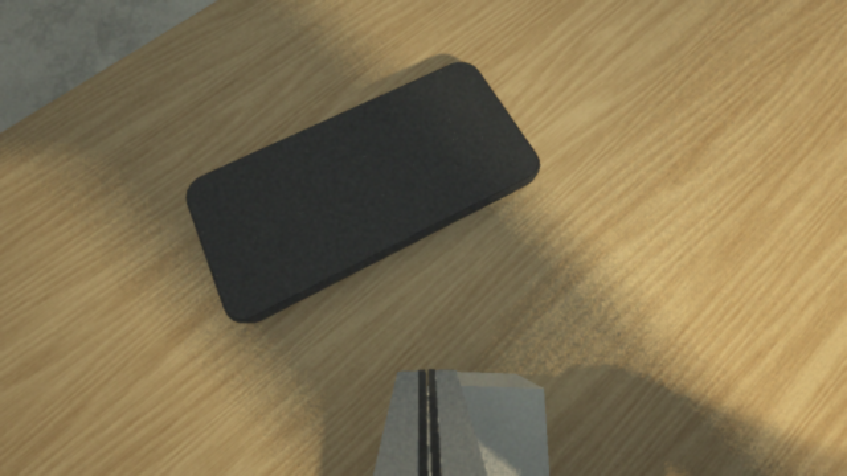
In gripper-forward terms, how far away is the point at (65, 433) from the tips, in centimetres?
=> 1.8 cm.
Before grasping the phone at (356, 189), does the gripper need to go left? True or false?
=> True.
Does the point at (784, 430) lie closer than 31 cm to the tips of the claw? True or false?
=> True.
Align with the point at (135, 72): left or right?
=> Left.
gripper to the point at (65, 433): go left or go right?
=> Left.
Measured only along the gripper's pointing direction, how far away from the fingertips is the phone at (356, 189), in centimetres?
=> 7.4 cm.
